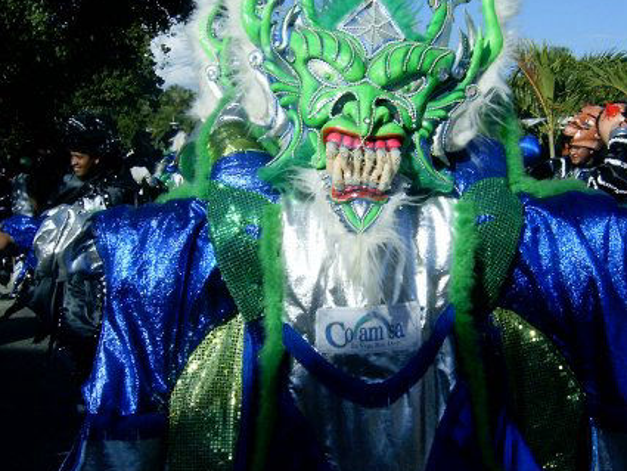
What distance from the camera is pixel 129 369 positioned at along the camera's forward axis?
2.36 metres

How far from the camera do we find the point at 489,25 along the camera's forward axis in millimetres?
2535

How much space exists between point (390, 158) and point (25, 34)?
36.3ft

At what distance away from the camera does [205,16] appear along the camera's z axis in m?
2.81

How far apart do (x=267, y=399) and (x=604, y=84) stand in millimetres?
9386

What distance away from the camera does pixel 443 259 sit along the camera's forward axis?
233cm

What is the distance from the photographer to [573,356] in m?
2.41

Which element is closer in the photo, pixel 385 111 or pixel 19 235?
pixel 385 111

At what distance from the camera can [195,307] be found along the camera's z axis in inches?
94.2

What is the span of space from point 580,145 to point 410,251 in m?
4.77

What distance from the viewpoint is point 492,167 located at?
8.48 ft

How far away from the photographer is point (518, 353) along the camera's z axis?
2.40 m

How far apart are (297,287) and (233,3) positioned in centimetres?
80

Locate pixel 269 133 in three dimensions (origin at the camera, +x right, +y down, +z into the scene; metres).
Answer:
(-0.12, -0.27, 2.55)

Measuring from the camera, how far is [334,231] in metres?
2.29

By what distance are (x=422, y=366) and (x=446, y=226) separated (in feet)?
1.14

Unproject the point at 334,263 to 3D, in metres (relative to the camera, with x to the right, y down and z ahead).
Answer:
(0.05, 0.07, 2.31)

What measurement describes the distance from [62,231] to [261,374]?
2.34 ft

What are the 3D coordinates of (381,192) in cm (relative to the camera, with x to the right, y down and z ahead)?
(16, -10, 228)
